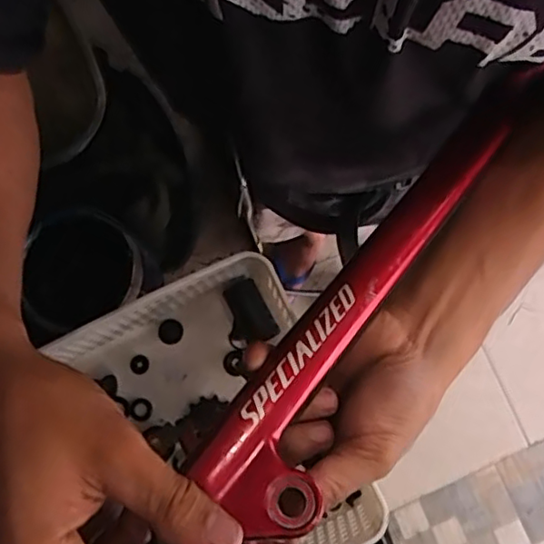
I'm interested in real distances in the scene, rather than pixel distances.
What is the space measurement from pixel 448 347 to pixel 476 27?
16.5 cm

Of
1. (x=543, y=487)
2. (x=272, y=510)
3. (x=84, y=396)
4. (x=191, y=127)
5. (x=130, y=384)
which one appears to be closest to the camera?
(x=84, y=396)

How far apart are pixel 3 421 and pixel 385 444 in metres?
0.18

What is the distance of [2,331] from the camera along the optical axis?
24.5cm

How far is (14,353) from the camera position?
9.33 inches

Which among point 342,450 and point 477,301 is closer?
point 342,450

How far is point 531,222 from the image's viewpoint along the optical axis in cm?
36.0

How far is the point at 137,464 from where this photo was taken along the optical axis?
0.768 ft

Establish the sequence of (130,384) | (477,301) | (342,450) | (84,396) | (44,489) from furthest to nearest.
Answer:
(130,384) > (477,301) > (342,450) > (84,396) > (44,489)

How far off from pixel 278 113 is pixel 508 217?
0.529 ft

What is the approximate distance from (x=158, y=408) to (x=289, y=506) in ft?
0.95

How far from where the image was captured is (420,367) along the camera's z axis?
31.7cm

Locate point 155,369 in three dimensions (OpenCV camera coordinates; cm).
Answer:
(-10.6, 8.9, 54.0)

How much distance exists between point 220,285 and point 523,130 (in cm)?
27.8

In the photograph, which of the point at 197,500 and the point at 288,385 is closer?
the point at 197,500

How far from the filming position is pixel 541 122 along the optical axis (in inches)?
14.78

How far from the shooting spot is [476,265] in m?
0.35

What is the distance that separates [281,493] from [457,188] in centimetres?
20.9

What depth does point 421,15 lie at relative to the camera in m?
0.27

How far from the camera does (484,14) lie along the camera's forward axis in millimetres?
257

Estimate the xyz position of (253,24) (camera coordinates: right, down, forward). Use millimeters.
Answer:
(-9, -126, 299)

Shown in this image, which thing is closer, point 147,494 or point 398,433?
point 147,494

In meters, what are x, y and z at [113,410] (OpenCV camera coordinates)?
(-0.064, 0.056, 0.239)
